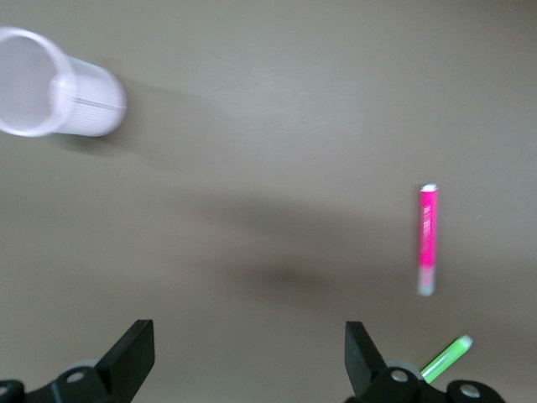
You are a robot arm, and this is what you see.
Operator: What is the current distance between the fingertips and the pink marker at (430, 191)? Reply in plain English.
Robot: It's 29.6 centimeters.
